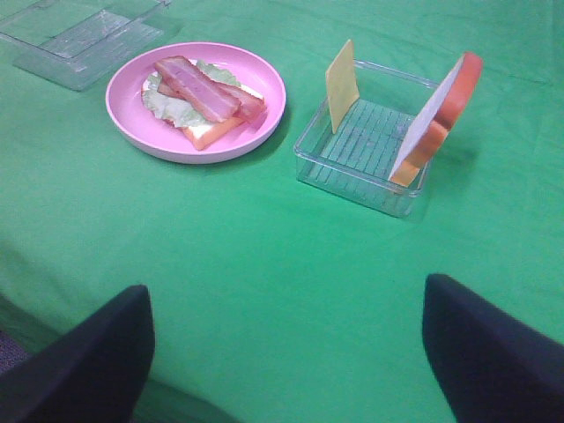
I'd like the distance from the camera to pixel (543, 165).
51.8 centimeters
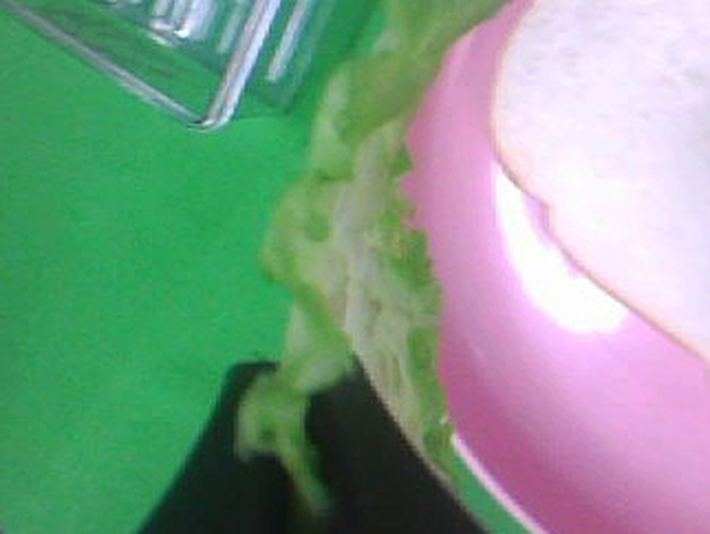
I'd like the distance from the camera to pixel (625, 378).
31.2 centimeters
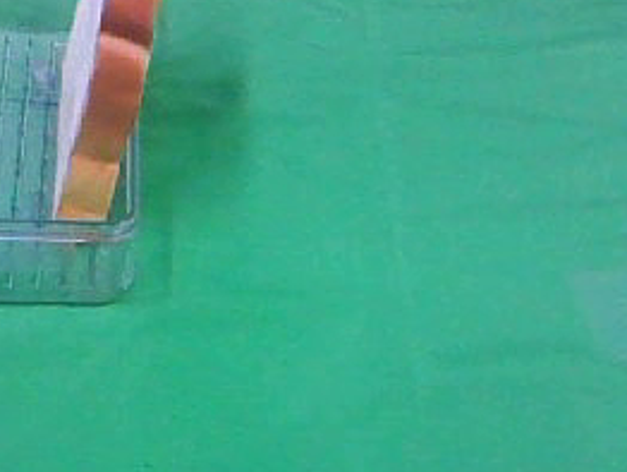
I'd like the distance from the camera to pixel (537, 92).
58.2 centimeters
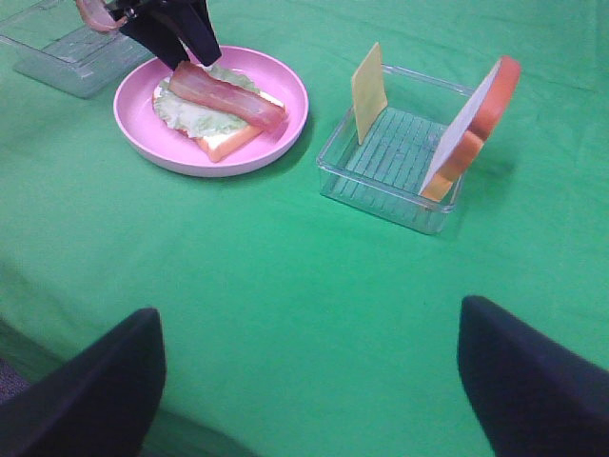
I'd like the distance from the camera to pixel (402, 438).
33.2 centimeters
